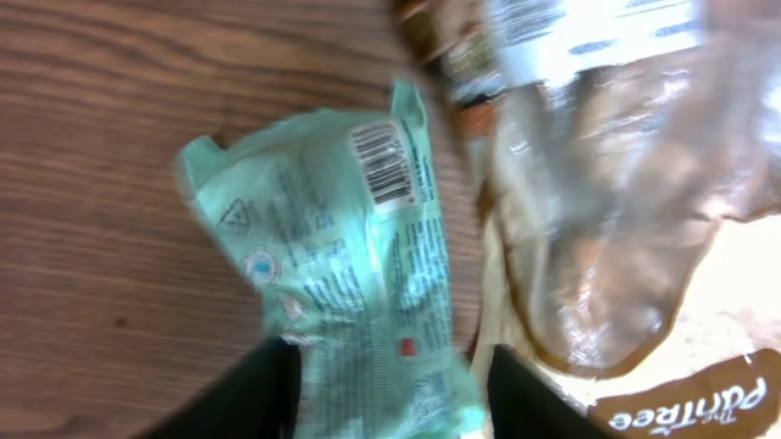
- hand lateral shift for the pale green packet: Left: 0.9 inches.
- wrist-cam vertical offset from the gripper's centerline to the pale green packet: Up: 1.0 inches.
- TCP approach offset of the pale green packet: 1.7 inches.
